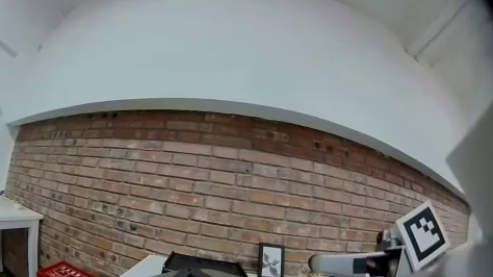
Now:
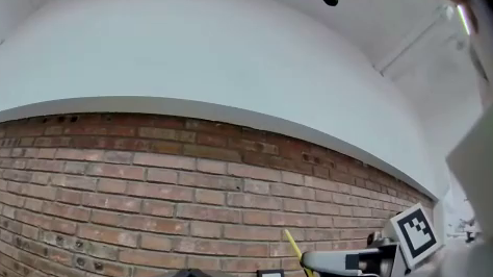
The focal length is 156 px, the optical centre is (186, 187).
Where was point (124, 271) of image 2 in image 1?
[152, 232]
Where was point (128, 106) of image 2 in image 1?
[157, 105]
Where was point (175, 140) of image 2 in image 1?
[195, 130]
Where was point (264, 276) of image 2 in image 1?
[265, 248]
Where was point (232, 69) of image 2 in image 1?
[243, 66]
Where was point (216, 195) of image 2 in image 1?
[228, 176]
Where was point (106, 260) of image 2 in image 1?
[139, 223]
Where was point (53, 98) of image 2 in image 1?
[98, 100]
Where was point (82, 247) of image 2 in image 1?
[122, 213]
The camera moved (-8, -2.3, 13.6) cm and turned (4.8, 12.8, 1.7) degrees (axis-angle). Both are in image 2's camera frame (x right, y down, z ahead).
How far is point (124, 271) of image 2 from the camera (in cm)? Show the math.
Match in image 1: (152, 232)
Lens distortion: too large to triangulate
Depth by eye ≈ 48.8 cm
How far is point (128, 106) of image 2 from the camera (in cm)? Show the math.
Match in image 1: (157, 105)
Lens distortion: too large to triangulate
Depth by eye ≈ 52.5 cm
